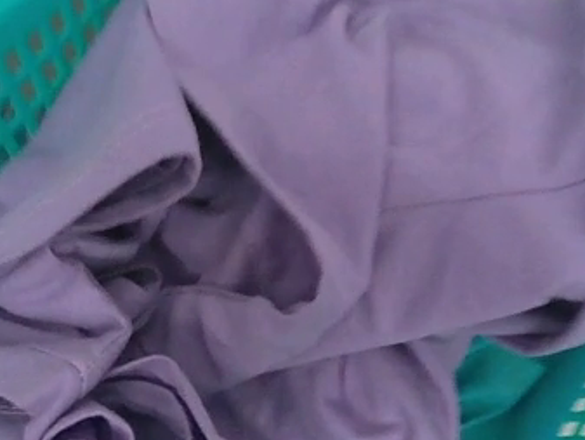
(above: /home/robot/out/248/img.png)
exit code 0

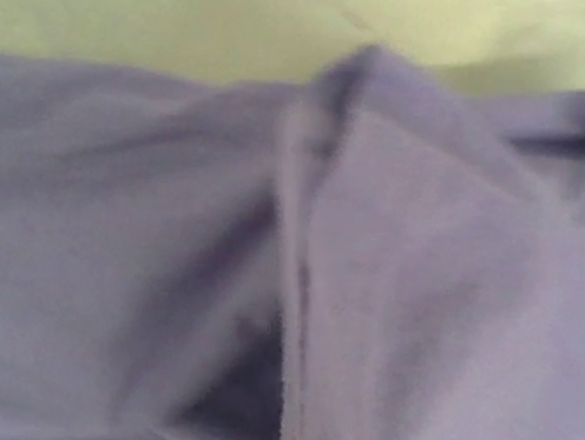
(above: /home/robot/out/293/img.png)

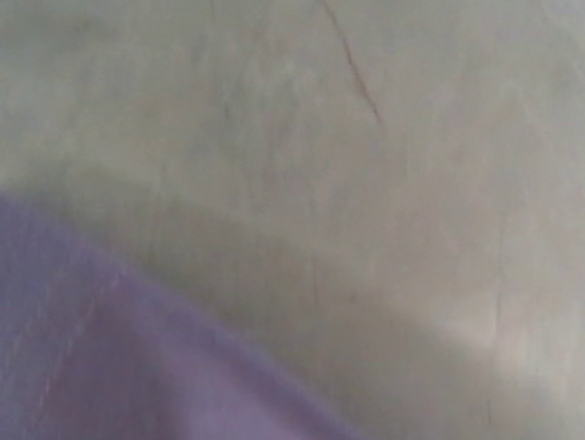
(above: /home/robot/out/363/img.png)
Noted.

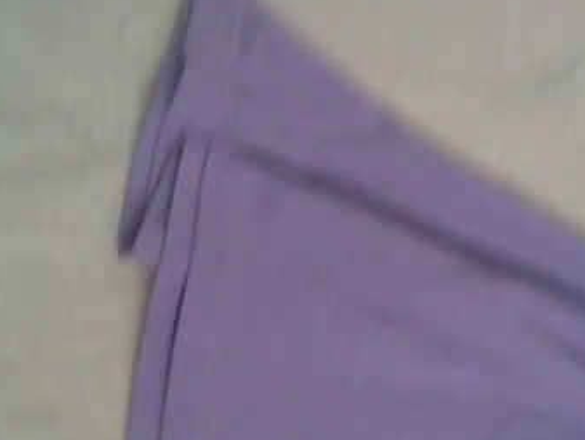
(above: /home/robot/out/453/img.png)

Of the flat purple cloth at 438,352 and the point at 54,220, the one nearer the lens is the point at 54,220.
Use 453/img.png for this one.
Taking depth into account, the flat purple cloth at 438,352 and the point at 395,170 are 8.6 cm apart.
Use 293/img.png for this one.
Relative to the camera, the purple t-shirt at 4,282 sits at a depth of 19.6 cm.
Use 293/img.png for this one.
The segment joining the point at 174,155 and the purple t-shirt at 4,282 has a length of 6.2 cm.
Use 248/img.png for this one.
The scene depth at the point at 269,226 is 21.0 cm.
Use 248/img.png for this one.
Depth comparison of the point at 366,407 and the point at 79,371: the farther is the point at 366,407.
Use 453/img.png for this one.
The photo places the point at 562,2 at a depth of 35.9 cm.
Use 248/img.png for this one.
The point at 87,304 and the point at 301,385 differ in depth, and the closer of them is the point at 87,304.
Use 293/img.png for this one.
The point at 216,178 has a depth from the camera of 21.1 cm.
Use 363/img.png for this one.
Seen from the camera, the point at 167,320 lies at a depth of 10.3 cm.
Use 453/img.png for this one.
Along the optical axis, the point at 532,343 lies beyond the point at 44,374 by 8.1 cm.
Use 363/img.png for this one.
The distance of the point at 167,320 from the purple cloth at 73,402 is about 2.0 cm.
